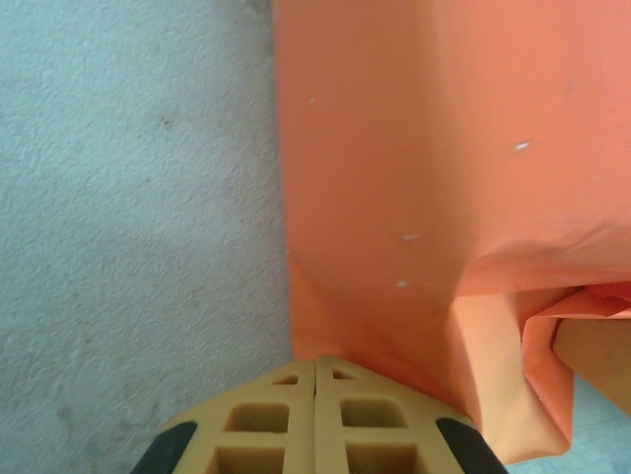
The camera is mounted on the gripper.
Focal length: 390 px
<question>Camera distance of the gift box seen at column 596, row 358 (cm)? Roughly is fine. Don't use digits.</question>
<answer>Twelve centimetres</answer>
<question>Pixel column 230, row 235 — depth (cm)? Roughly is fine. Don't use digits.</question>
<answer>Ten centimetres</answer>
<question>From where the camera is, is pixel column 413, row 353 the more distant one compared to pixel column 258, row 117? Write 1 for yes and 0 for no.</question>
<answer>0</answer>
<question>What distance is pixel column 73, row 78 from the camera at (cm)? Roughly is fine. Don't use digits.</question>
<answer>Nine centimetres</answer>
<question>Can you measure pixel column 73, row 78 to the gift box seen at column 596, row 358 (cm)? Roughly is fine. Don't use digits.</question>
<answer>Seventeen centimetres</answer>
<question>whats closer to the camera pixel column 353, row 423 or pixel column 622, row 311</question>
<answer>Pixel column 353, row 423</answer>
